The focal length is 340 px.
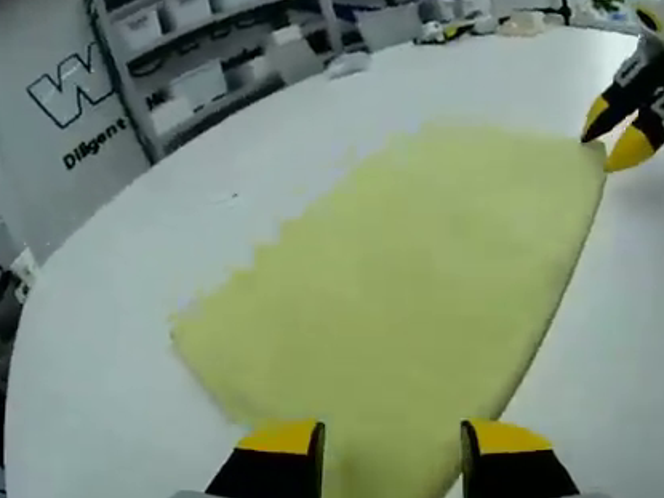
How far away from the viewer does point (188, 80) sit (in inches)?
74.84

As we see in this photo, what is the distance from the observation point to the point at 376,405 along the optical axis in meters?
0.155

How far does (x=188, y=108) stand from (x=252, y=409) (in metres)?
2.069

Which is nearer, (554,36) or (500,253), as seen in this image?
(500,253)

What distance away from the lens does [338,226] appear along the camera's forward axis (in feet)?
0.941

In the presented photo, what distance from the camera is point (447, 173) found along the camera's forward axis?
11.73 inches

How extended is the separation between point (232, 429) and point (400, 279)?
141 mm

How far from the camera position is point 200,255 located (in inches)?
13.39

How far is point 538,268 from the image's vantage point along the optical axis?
0.184 metres

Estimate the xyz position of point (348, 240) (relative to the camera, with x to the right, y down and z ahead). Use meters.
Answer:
(0.012, -0.006, 0.266)

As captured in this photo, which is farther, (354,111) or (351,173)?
(354,111)

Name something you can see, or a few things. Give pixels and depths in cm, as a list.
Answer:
- garment [399,313]: 19.5 cm

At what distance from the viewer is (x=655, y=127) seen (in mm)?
160

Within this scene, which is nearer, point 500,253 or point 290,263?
point 500,253

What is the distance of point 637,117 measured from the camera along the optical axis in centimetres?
17.7

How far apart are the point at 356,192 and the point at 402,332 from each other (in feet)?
0.564

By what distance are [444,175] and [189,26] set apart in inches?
80.57

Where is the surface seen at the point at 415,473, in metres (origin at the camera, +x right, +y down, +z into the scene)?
(0.033, 0.098, 0.123)
